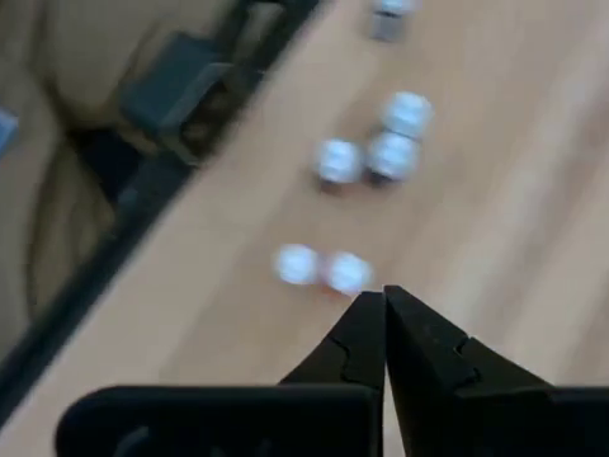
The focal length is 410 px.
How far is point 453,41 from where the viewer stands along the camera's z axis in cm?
23.6

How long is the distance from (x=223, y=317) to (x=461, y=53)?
19.8cm

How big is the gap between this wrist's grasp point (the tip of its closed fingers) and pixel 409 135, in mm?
110

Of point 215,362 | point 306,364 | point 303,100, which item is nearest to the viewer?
point 306,364

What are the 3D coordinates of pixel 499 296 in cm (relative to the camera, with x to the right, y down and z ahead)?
(10.4, 3.6, 21.2)

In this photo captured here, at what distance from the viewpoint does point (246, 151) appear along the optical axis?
0.23 metres

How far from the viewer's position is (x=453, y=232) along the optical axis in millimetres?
218

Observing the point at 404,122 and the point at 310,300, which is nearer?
the point at 404,122

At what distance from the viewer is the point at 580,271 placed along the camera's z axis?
0.21m

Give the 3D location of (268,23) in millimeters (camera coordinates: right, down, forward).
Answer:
(-20, -115, 235)

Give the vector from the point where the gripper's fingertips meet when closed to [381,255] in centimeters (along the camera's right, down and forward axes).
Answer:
(2.0, -0.5, 10.9)

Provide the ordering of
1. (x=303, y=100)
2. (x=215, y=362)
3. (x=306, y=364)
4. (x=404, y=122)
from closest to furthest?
(x=306, y=364)
(x=404, y=122)
(x=215, y=362)
(x=303, y=100)

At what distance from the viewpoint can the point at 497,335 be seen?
209 mm

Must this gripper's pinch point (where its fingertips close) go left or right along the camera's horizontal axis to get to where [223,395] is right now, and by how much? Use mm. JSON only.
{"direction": "left", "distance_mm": 28}

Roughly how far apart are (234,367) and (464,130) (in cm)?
17.8

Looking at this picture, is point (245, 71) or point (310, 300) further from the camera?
point (245, 71)

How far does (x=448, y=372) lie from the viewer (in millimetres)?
61

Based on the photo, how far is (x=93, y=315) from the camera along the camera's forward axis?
0.696 feet

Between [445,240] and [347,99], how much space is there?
9.5 cm

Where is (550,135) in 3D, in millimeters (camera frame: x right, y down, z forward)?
(142, -54, 227)

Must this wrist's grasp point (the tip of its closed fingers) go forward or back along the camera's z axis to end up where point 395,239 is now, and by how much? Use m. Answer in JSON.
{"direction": "forward", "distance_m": 0.110}

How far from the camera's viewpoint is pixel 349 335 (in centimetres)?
7.6

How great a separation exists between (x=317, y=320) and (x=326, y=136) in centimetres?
9.8

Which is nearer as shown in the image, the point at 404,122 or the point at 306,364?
the point at 306,364

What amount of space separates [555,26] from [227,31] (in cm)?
19.4

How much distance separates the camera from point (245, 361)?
0.21 metres

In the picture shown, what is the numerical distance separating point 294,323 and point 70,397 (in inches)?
4.36
